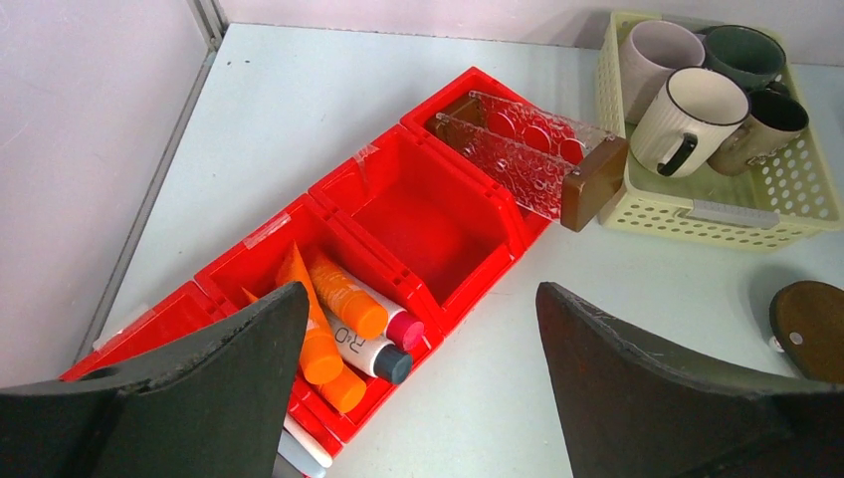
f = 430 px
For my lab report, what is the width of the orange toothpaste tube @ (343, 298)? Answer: approximately 29 millimeters
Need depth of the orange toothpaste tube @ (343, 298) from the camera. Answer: approximately 343 millimeters
